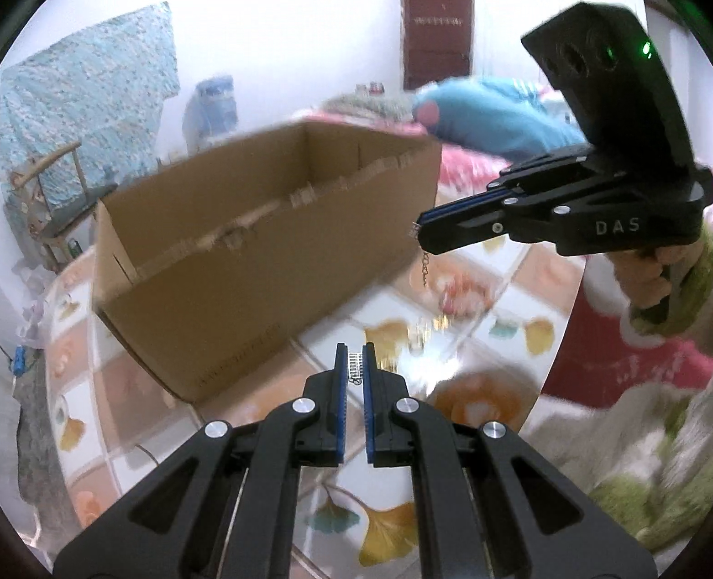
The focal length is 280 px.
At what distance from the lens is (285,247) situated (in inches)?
6.39

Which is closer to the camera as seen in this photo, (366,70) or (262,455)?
(262,455)

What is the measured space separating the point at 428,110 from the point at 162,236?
0.553 meters

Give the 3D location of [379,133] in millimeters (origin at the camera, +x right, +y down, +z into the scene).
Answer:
(26, -175, 278)

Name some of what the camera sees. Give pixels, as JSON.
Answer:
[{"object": "thin chain", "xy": [425, 267]}]

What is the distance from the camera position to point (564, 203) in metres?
0.088

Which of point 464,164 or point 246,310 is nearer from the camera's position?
point 246,310

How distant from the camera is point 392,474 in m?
0.142

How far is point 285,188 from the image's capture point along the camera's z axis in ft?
1.261

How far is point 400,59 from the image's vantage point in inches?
87.71

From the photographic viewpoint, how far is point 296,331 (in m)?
0.218

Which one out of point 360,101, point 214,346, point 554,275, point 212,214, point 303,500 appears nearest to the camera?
point 303,500

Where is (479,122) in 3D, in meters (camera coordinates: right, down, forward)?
(0.250, -0.338, 0.456)

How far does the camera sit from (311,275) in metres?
0.195

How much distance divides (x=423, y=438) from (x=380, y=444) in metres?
0.012

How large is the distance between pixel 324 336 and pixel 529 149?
0.524m

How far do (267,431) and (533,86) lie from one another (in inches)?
42.82

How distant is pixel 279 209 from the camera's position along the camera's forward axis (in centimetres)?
14.5
